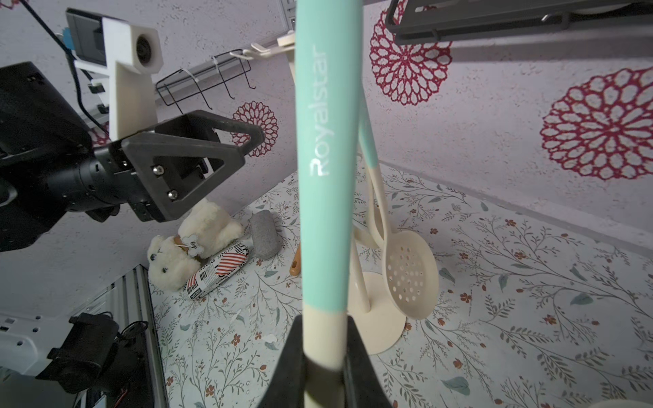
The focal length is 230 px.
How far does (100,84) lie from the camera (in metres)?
0.194

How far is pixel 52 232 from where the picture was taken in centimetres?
54.6

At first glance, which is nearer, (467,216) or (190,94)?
(467,216)

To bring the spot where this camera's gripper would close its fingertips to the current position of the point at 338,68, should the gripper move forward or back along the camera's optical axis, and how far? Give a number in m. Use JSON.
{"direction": "back", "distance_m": 0.045}

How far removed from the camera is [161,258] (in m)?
0.540

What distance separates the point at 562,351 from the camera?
1.031ft

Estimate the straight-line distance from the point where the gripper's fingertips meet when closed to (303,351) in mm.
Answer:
24

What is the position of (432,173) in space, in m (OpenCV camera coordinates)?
(0.311, -0.069, 0.653)

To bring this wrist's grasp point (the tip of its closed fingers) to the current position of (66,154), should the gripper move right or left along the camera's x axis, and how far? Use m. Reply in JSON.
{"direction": "left", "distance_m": 0.227}

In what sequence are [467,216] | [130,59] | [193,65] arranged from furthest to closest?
[193,65] → [467,216] → [130,59]

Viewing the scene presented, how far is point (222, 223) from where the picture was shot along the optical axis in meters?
0.618

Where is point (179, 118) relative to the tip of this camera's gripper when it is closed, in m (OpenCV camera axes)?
(-0.143, -0.125, 0.129)

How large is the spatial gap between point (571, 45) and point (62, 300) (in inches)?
46.85

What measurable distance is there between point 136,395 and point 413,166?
2.614ft

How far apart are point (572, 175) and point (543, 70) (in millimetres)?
194

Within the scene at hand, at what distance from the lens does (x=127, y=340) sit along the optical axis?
489 mm

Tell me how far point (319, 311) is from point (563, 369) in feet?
1.428

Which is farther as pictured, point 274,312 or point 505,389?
point 274,312

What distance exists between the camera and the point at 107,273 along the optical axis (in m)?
0.646

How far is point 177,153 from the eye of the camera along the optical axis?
179mm

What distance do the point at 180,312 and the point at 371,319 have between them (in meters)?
0.438

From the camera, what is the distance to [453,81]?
49.0 cm

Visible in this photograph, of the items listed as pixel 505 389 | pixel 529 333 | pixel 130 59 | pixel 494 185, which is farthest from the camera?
pixel 494 185

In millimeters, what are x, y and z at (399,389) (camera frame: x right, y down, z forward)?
(110, 258, 332)

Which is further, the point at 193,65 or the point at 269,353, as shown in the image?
the point at 193,65

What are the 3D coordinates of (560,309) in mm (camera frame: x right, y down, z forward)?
(362, 157, 348)

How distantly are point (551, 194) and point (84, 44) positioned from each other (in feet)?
2.383
